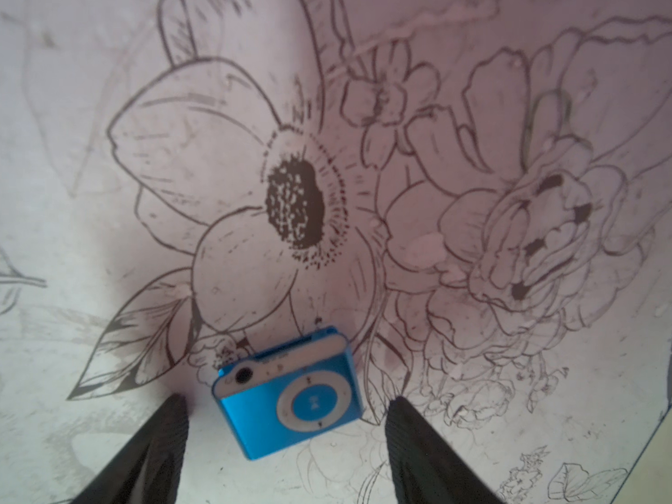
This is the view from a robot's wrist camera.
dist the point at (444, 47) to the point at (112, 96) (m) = 0.072
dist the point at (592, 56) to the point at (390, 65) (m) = 0.054
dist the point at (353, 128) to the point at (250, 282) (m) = 0.045
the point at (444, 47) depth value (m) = 0.072
